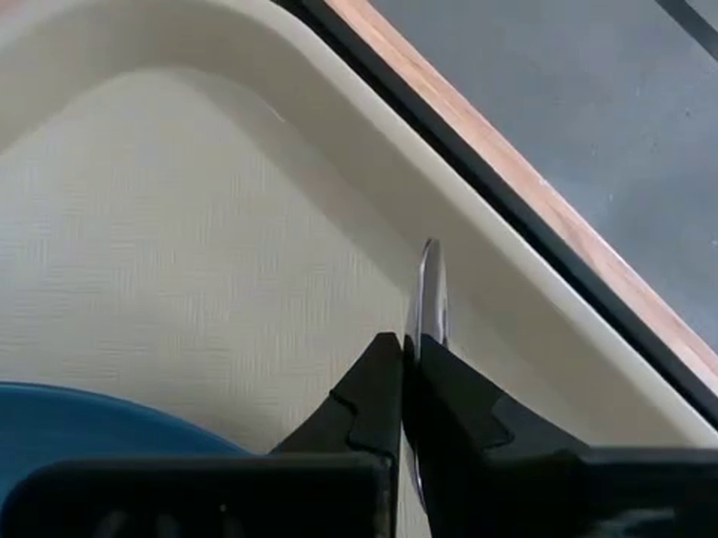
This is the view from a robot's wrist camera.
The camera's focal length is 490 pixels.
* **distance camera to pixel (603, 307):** 6.6 in
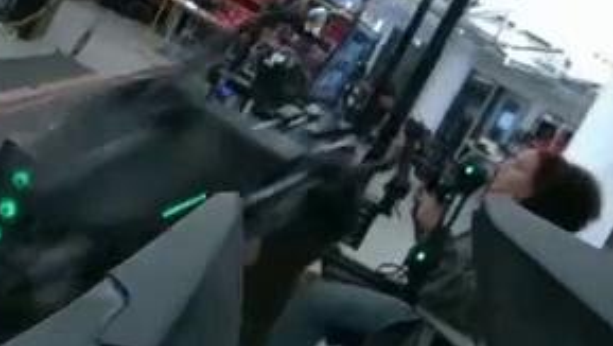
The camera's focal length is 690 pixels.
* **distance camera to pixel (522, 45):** 204.4 in
